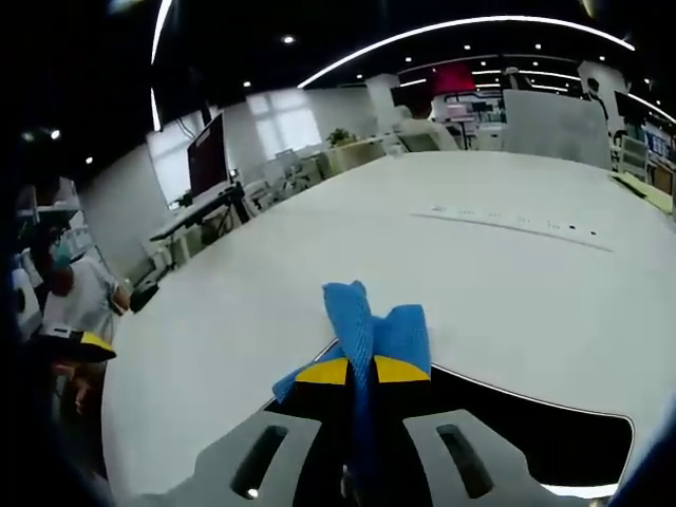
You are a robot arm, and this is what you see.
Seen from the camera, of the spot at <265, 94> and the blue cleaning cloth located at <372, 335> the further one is the spot at <265, 94>.
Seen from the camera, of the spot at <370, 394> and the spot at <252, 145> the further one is the spot at <252, 145>.
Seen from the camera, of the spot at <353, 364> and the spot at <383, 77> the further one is the spot at <383, 77>.
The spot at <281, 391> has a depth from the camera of 0.101 metres.
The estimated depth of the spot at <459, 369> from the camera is 0.108 metres.
